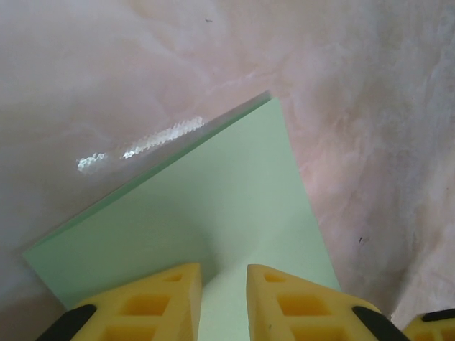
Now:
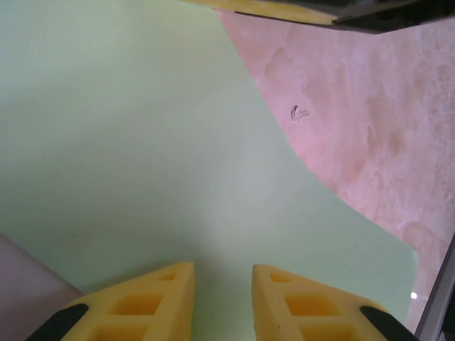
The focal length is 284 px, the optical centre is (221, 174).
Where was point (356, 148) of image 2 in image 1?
[401, 256]
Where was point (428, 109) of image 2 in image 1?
out of view
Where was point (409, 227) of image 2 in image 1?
hidden
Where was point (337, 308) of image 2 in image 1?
on the gripper
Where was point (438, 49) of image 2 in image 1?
out of view
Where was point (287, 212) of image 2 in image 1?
hidden
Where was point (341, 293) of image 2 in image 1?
on the gripper
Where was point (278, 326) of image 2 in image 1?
on the gripper
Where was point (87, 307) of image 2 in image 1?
on the gripper
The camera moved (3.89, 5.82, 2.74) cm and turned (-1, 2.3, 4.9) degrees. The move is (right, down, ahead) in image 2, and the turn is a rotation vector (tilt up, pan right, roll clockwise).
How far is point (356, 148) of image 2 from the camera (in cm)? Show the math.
Match in image 1: (401, 256)
Lens distortion: small
Without the rotation = (401, 256) rotated by (1, -2.3, -4.9) degrees = (391, 234)
Disparity in y = 234 - 148 = 86 px
Pixels from centre = 234 - 174 = 60 px
Depth = (focal length * move down - pixels from centre * move ahead) / disparity = (284 * 5.82 - 60 * 2.74) / 86 = (1652.88 - 164.4) / 86 = 1488.48 / 86 = 17.3 cm
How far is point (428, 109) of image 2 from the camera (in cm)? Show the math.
Match in image 1: out of view, so can't triangulate
Depth by eye: about 25.2 cm
